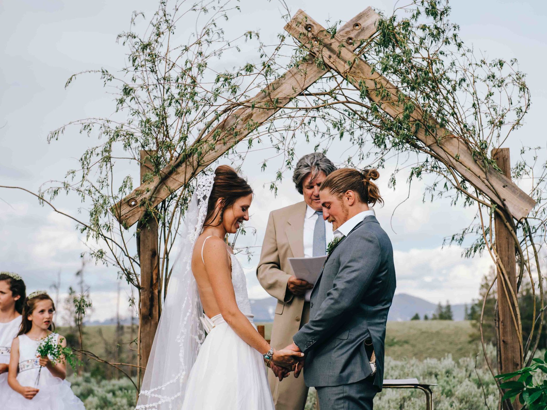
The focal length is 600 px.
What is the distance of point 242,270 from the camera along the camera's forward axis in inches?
132

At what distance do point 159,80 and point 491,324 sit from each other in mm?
12850

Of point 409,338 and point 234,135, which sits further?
point 409,338

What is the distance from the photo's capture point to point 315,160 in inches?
164

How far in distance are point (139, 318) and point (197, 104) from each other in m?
1.73

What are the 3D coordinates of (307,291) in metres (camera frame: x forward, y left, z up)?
(3.96, -0.22, -0.57)

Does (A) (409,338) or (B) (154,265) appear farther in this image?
(A) (409,338)

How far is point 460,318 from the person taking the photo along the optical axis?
17425 millimetres

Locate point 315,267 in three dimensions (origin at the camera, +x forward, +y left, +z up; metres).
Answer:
(3.60, -0.25, -0.38)

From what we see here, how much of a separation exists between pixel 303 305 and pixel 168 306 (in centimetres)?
99

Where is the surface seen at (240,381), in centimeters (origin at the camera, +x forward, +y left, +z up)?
(306, 17, -90)

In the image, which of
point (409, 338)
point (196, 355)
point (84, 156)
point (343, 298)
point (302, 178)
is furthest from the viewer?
point (409, 338)

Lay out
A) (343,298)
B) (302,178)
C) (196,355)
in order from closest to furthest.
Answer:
1. (343,298)
2. (196,355)
3. (302,178)

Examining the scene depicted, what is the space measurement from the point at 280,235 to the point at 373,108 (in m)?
1.22

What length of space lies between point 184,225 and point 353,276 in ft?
3.55

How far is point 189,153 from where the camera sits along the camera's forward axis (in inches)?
182

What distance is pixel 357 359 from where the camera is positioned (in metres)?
2.93

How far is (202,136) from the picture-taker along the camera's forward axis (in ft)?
15.3

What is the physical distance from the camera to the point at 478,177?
180 inches

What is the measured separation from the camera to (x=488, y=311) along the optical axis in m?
16.3

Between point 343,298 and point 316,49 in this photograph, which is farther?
point 316,49

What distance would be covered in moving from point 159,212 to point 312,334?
211cm

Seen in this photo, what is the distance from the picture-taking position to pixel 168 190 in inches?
185
